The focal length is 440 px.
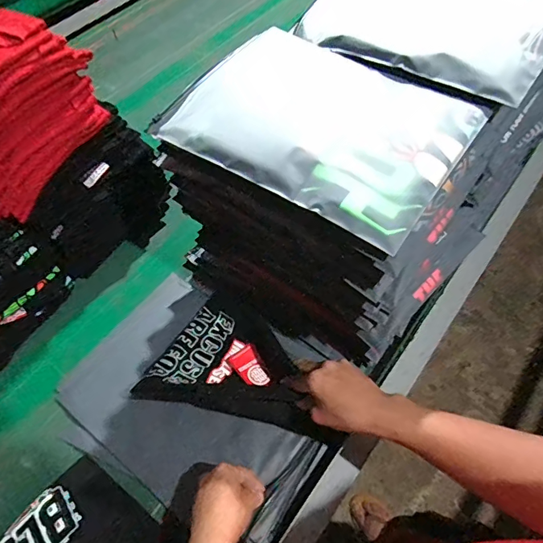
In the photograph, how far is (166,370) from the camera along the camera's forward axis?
63.6 centimetres

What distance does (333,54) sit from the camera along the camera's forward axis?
1.954 ft

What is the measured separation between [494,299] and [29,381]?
1.53m

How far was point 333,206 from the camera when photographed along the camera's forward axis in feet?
1.50

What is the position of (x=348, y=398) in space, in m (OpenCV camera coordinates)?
(0.089, 0.147, 0.508)

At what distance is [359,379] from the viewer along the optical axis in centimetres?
52.9

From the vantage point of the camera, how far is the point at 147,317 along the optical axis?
741 mm

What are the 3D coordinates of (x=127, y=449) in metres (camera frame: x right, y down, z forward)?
(-0.199, 0.247, 0.609)

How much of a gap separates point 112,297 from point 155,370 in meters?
0.21

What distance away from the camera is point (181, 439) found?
2.053 feet

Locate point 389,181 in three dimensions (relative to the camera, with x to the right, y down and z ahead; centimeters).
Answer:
(12.7, -9.7, 47.1)

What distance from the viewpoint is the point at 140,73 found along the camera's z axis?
3.844ft

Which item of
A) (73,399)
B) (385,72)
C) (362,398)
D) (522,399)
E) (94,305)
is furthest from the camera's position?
(522,399)

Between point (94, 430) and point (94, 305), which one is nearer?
point (94, 430)

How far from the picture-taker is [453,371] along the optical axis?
1.49m

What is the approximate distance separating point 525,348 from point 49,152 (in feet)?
5.27

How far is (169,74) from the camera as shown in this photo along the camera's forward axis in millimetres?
1184

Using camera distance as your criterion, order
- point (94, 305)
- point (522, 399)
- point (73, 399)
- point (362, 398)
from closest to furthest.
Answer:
point (362, 398), point (73, 399), point (94, 305), point (522, 399)

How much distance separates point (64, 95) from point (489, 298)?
153.9 cm

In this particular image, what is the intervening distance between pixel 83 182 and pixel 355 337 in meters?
0.48

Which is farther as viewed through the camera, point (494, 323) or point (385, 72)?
point (494, 323)

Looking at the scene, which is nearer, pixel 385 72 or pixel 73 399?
pixel 385 72

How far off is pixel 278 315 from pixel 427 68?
15.75 inches
